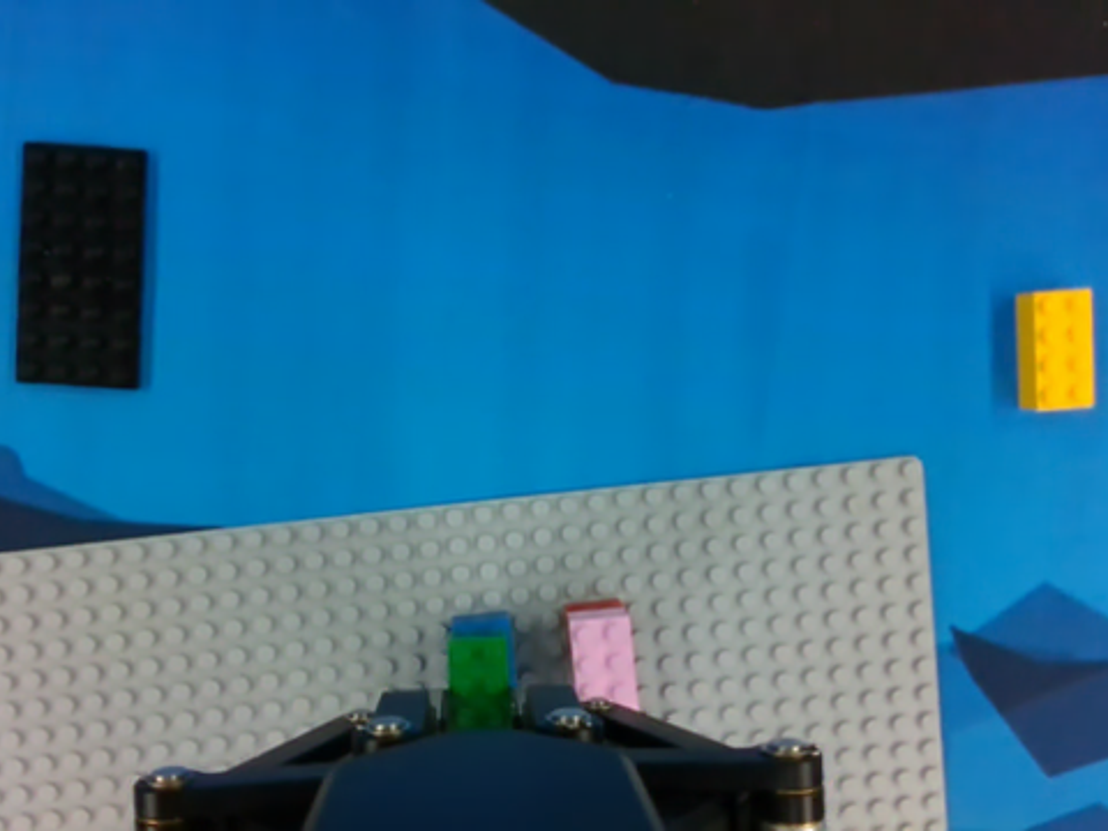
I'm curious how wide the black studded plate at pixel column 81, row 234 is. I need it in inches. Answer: Roughly 1.3 inches
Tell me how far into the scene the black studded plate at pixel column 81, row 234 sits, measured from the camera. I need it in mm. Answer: Roughly 282 millimetres
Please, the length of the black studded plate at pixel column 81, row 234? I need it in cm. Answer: Roughly 6.4 centimetres
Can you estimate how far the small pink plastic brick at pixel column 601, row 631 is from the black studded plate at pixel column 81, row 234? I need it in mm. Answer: Roughly 176 millimetres
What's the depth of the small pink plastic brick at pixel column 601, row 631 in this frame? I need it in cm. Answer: Roughly 27.8 centimetres
